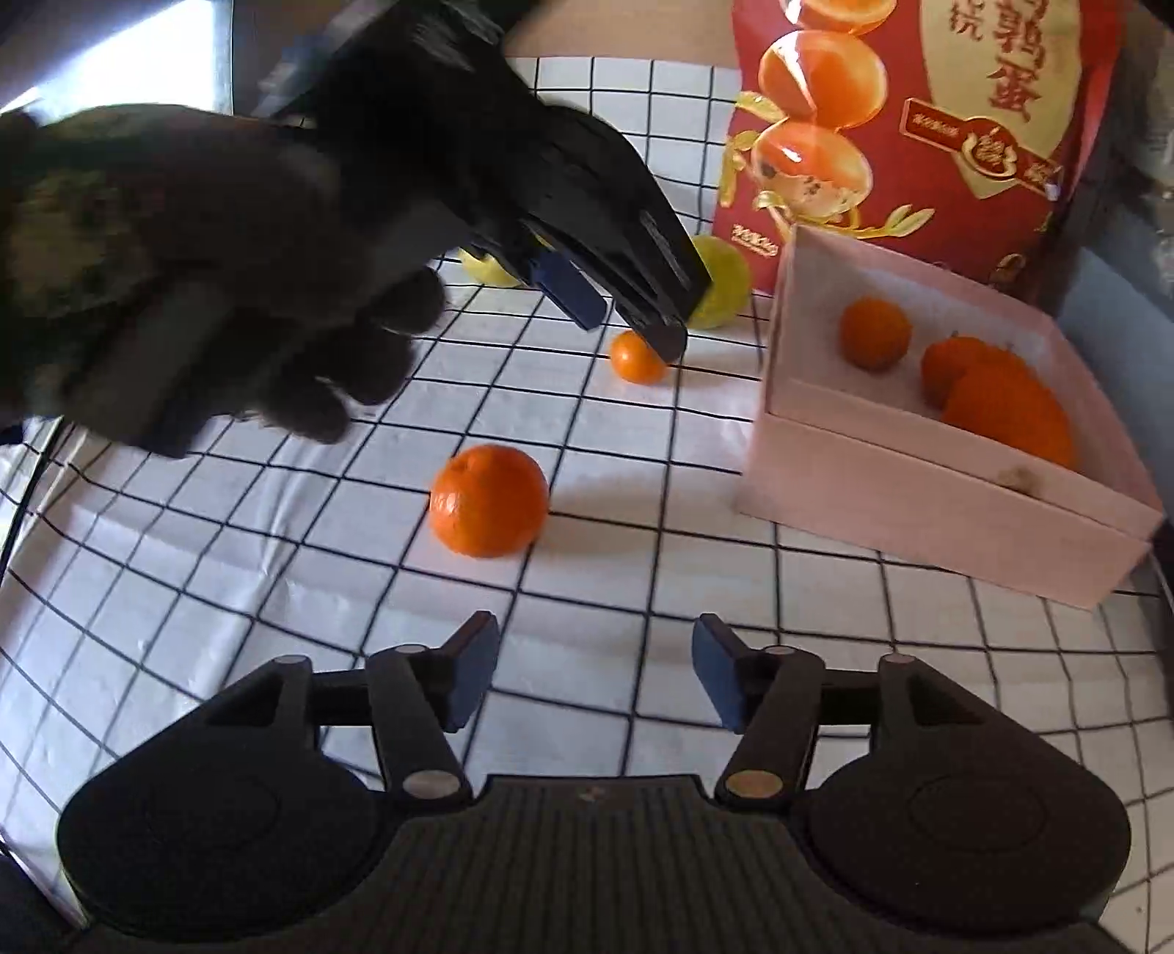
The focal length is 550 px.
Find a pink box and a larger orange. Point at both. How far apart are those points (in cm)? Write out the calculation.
Pink box: pixel (933, 506), depth: about 18.1 cm
Larger orange: pixel (489, 502), depth: about 18.3 cm
Offset in the image plane: about 16.5 cm
Depth offset = 18.3 - 18.1 = 0.2 cm
Total distance = sqrt(offset in the image plane^2 + depth offset^2) = sqrt(16.5^2 + 0.2^2) = 16.5 cm
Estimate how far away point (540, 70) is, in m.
0.34
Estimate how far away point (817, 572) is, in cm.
20.0
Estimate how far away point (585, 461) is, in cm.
23.8
